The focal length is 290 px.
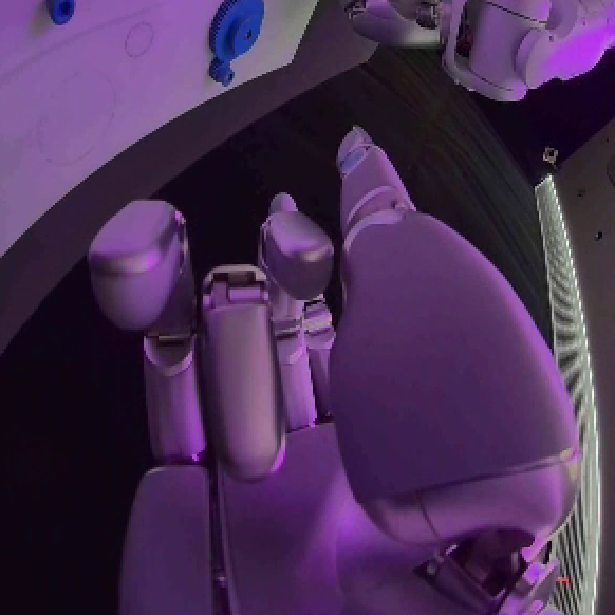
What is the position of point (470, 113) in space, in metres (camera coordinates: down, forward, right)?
(-1.251, 1.813, 1.292)

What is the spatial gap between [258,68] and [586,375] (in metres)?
1.772

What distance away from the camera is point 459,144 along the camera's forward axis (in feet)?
4.798

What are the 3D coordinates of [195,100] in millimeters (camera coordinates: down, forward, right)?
(-168, 260, -126)

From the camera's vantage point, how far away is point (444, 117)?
149.6cm

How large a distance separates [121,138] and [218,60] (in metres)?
0.110

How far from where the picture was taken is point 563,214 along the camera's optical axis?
5.412ft

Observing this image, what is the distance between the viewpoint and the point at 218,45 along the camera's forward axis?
208 millimetres

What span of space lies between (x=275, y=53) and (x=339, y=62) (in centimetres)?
28.8

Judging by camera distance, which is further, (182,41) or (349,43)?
(349,43)

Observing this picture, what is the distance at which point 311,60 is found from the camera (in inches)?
16.54

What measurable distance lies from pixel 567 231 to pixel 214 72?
2.461m

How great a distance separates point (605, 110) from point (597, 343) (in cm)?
202.4

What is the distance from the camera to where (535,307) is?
1343 mm

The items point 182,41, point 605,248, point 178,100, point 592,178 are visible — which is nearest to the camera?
point 182,41

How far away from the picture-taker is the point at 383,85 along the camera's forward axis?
1211mm

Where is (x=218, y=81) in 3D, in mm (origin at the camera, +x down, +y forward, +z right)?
(-176, 246, -97)

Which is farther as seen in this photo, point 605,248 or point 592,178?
point 592,178

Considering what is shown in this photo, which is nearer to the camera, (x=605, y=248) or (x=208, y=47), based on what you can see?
(x=208, y=47)

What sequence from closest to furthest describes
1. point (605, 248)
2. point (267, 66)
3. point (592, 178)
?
point (267, 66), point (605, 248), point (592, 178)

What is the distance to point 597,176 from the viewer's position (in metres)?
1.407

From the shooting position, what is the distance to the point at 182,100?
0.243 m

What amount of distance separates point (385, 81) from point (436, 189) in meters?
0.554
